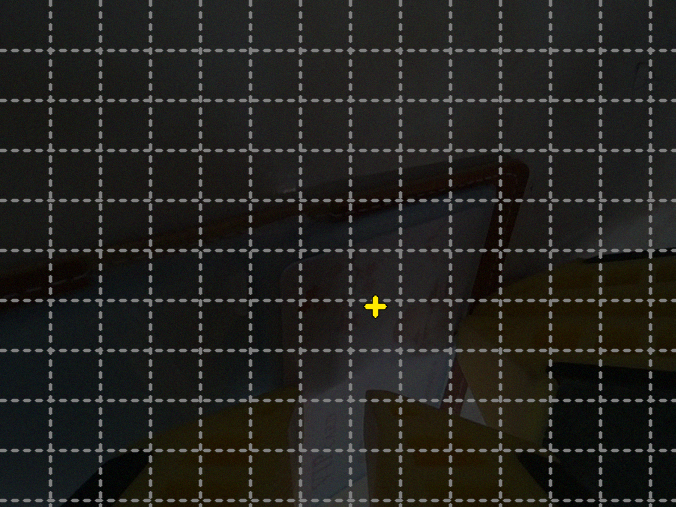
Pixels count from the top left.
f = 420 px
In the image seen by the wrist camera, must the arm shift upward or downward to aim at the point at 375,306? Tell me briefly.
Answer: Up, in its own frame.
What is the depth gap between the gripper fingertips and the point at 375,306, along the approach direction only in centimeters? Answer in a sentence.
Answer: That'd be 1.2cm.
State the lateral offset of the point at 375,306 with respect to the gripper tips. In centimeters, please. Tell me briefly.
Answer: For the point at 375,306: 0.9cm right.
